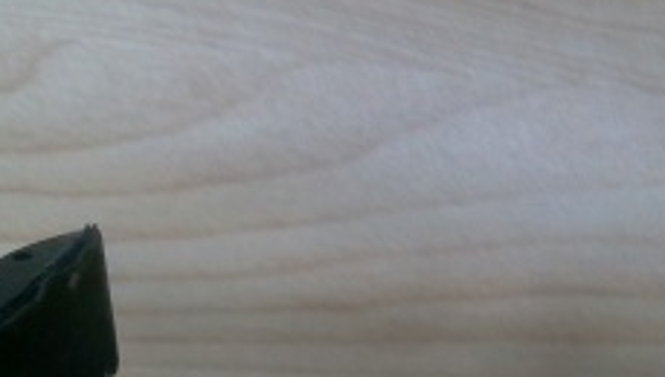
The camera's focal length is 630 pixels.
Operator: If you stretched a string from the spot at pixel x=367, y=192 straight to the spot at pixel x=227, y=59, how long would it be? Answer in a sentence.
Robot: distance from the spot at pixel x=367, y=192 to the spot at pixel x=227, y=59 is roughly 4.4 cm
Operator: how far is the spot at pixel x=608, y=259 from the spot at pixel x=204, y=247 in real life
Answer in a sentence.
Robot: The straight-line distance between the spot at pixel x=204, y=247 and the spot at pixel x=608, y=259 is 8.7 cm.
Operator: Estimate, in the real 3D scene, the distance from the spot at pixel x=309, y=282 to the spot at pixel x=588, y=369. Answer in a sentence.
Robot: The spot at pixel x=309, y=282 and the spot at pixel x=588, y=369 sit about 6.2 cm from each other.
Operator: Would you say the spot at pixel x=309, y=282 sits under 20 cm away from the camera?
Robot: yes
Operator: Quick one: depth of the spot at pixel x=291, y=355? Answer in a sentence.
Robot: The distance between the lens and the spot at pixel x=291, y=355 is 13.5 cm.
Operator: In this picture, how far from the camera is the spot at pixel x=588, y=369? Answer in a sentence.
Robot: The spot at pixel x=588, y=369 sits 12.7 cm from the camera.
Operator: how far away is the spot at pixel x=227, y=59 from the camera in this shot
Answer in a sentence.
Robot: From where the picture was taken, the spot at pixel x=227, y=59 is about 14.4 cm away.
